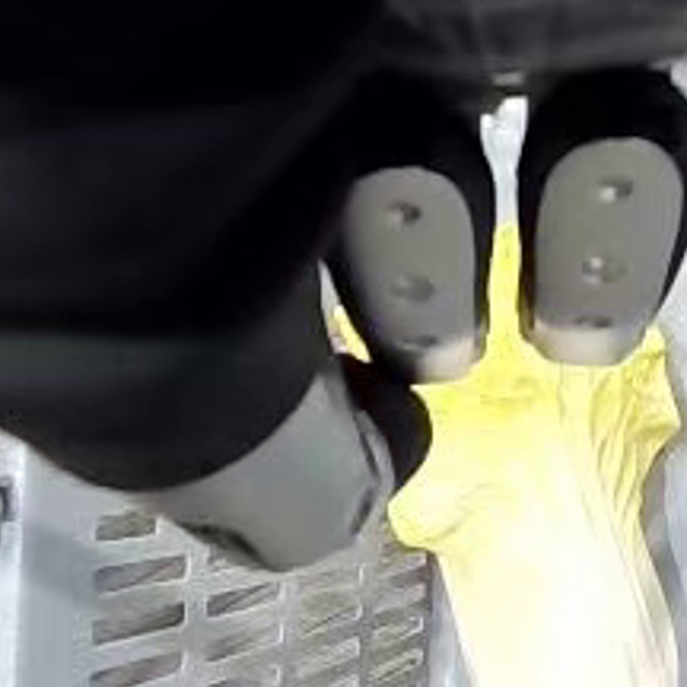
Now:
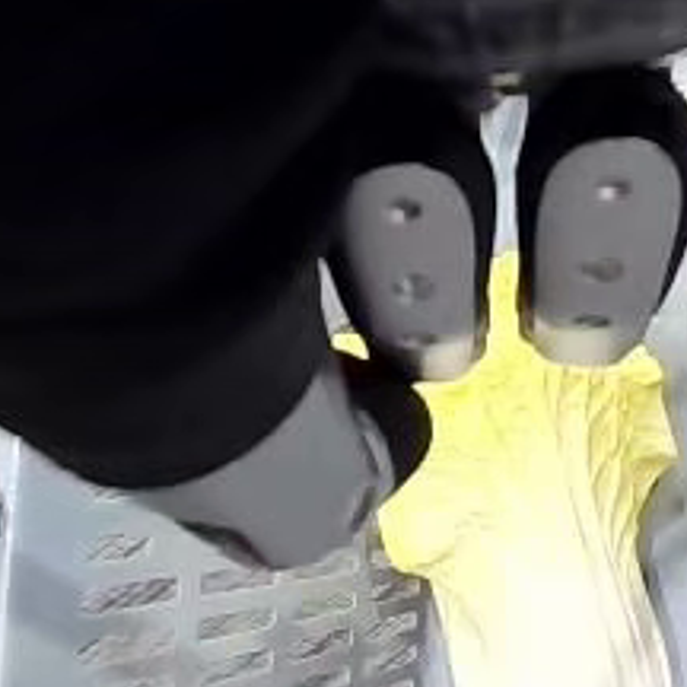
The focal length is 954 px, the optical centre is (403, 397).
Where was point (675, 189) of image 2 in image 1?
on the gripper
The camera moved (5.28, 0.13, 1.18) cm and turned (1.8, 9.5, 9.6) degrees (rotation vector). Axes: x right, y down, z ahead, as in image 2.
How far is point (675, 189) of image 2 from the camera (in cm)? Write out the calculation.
Match in image 1: it moves with the camera, so can't triangulate
Depth ≈ 8.7 cm
